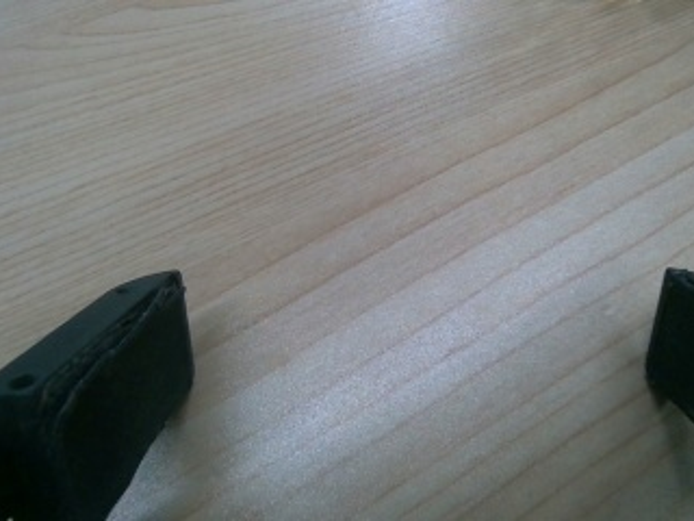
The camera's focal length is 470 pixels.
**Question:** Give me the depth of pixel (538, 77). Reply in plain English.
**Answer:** The estimated depth of pixel (538, 77) from the camera is 13.4 cm.

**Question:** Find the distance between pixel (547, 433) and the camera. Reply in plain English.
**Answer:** Along the camera's viewing axis, pixel (547, 433) is 9.4 cm out.

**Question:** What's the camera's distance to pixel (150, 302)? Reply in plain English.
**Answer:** Pixel (150, 302) has a depth from the camera of 7.4 cm.

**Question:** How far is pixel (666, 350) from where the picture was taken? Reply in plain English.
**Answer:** Relative to the camera, pixel (666, 350) sits at a depth of 8.2 cm.

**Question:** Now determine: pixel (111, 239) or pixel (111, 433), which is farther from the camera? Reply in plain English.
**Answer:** As for pixel (111, 239) and pixel (111, 433), the farther away is pixel (111, 239).

